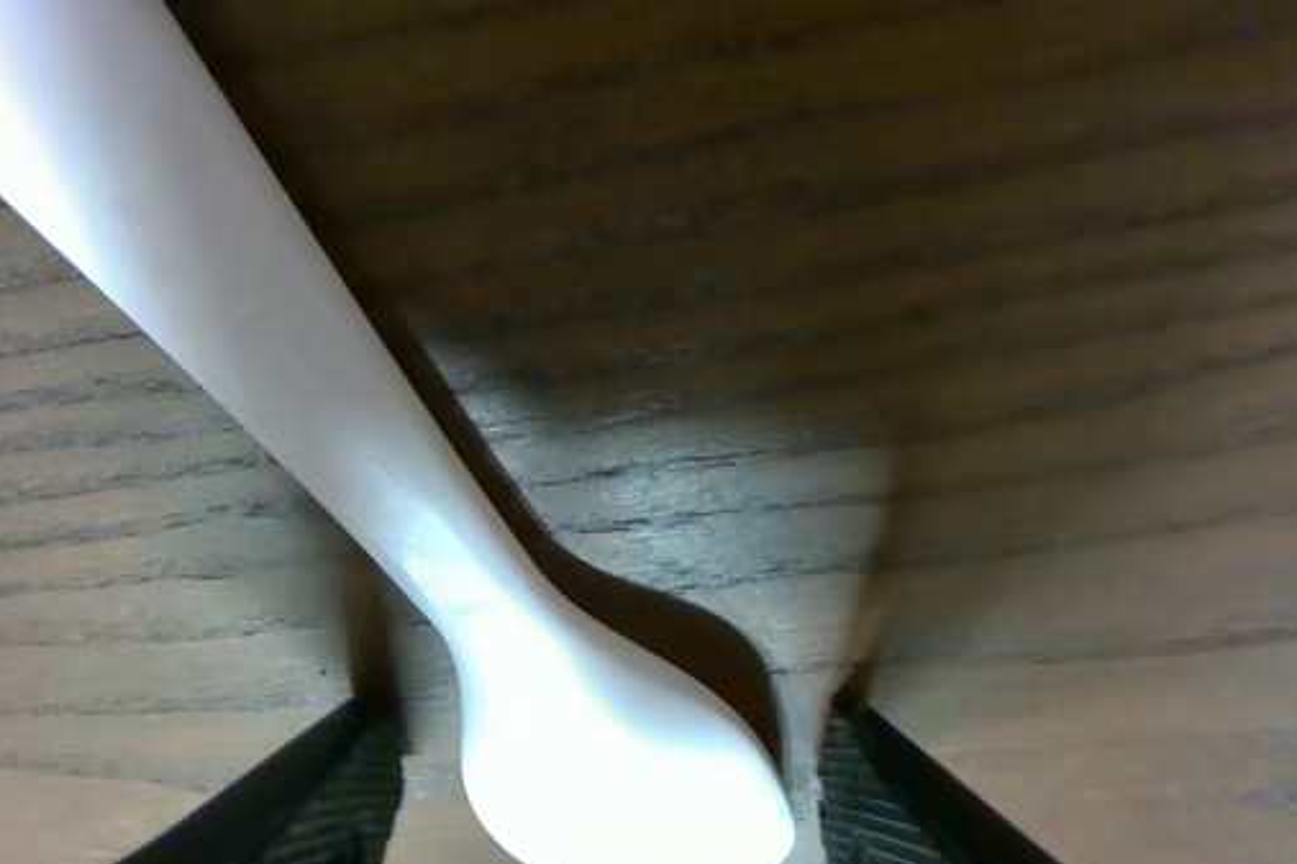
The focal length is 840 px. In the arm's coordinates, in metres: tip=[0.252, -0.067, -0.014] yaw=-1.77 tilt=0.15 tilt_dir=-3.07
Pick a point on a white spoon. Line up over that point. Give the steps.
White spoon: pixel (621, 778)
Where the gripper would land: (603, 763)
Offset right in the picture ≈ 0.002 m
Offset up in the picture ≈ -0.001 m
Picture right, in the arm's axes = (cos(yaw), sin(yaw)) = (cos(-1.77), sin(-1.77)) = (-0.198, -0.980)
Picture up, in the arm's axes = (-sin(yaw), cos(yaw)) = (0.980, -0.198)
Move = offset right × picture right + offset up × picture up = 0.002 × (-0.198, -0.980) + (-0.001) × (0.980, -0.198) = (-0.001, -0.002) m
Goal = tip + move = (0.252, -0.067) + (-0.001, -0.002) = (0.251, -0.069) m
Distance to move = √((-0.001)² + (-0.002)²) = 0.002 m
Lined up before moving (within 0.02 m)? 0.002 < 0.02, so yes
